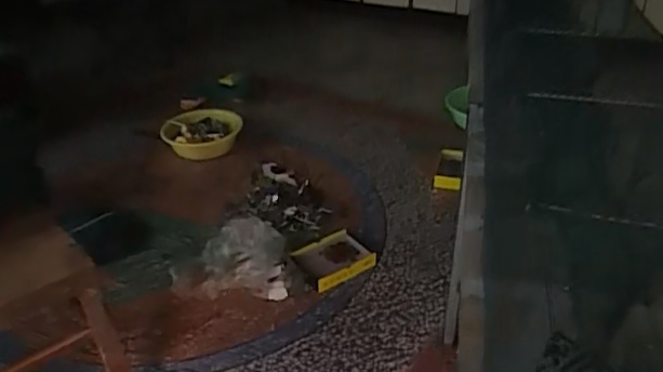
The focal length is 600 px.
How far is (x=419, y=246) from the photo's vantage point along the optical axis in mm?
1853

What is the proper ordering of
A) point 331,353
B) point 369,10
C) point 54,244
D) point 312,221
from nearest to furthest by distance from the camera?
point 54,244 < point 331,353 < point 312,221 < point 369,10

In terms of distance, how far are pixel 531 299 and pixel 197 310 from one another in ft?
3.44

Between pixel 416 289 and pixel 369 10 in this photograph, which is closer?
pixel 416 289

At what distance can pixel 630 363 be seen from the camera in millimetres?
659

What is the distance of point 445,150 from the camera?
2102 mm

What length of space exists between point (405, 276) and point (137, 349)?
75.2 centimetres

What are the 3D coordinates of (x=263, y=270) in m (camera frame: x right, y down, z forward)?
(-0.184, 0.229, 1.627)

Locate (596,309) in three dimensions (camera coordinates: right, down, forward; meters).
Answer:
(0.309, 0.145, 0.721)

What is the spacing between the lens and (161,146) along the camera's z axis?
2.05 metres

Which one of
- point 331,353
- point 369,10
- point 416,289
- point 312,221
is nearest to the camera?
point 331,353

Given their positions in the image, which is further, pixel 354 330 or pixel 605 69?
pixel 354 330

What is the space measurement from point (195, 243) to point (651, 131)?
4.075 feet

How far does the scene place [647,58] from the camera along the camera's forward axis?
1.11 m

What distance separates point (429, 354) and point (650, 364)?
2.920 ft

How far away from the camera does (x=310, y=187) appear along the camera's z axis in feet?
6.52

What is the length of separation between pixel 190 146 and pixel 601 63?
1347mm

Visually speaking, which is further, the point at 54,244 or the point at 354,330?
the point at 354,330

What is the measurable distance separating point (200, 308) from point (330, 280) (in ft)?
1.18

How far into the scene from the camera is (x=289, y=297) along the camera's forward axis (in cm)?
162.9

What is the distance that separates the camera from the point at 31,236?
3.960ft

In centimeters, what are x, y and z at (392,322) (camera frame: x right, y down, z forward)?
(15.8, 35.9, 159.4)

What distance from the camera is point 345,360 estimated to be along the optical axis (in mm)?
1502
